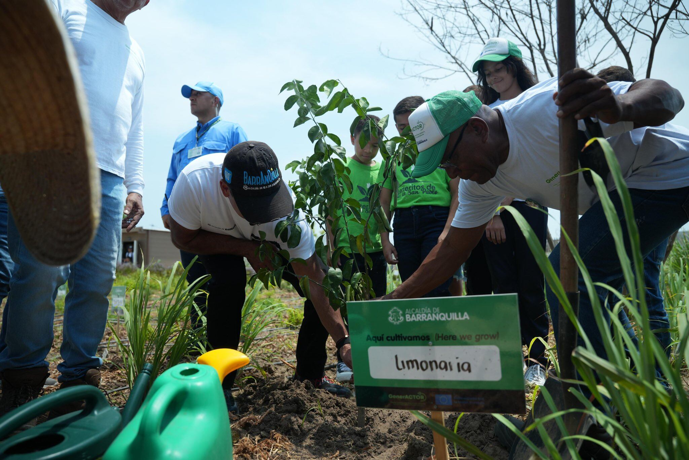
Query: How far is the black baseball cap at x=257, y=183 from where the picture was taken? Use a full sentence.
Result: The distance between the lens and the black baseball cap at x=257, y=183 is 1.8 m.
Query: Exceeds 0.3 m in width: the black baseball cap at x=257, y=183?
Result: no
